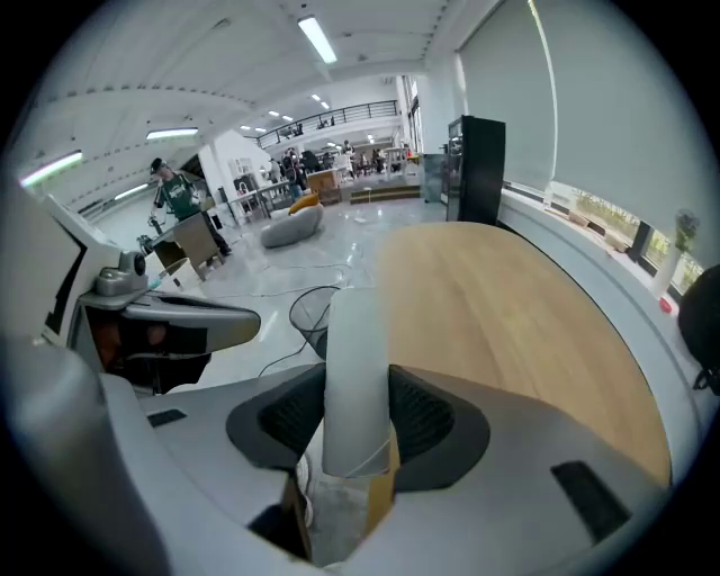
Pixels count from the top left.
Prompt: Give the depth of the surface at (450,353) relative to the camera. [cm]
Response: Approximately 20.5 cm.

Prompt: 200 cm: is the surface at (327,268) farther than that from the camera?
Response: No.

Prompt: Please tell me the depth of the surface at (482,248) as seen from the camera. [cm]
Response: Approximately 40.6 cm.

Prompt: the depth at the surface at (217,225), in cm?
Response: Approximately 341.1 cm.

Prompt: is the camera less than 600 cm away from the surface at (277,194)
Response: Yes.

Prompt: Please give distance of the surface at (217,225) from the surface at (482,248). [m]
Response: Approximately 5.155 m.

